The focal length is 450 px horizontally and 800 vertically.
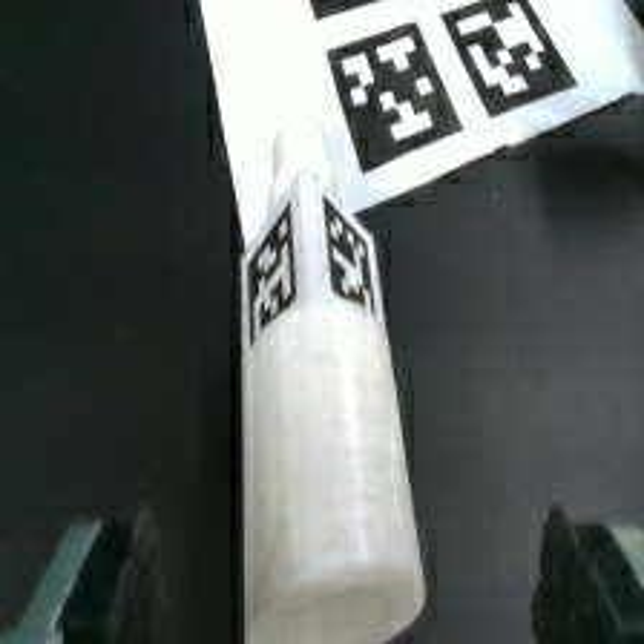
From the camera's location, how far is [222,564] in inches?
5.18

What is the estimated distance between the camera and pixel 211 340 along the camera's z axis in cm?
15.7

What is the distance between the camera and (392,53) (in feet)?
0.702

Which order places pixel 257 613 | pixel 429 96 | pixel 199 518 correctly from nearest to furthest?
1. pixel 257 613
2. pixel 199 518
3. pixel 429 96

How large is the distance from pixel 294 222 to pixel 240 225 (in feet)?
0.193

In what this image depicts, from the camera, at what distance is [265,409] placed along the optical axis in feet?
0.354

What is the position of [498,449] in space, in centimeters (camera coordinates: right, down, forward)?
(5.5, 2.4, 14.6)

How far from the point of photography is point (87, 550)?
7.4 centimetres

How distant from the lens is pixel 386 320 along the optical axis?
0.531 ft

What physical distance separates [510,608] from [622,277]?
0.298 ft

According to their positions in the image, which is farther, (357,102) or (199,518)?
(357,102)

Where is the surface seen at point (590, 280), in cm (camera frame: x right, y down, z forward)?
(9.9, -0.8, 17.0)

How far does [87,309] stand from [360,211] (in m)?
0.102

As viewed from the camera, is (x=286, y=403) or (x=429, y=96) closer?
(x=286, y=403)

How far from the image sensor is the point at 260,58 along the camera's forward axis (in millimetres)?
210

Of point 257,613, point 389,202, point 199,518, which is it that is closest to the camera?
point 257,613

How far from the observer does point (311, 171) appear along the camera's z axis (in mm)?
126

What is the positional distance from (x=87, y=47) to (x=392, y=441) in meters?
0.184

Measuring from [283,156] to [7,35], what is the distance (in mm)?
158

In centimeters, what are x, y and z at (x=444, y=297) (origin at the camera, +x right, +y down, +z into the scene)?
(4.3, -0.4, 16.6)

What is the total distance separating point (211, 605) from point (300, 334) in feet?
0.175

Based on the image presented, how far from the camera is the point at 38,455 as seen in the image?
14.1 centimetres

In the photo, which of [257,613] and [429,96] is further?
[429,96]
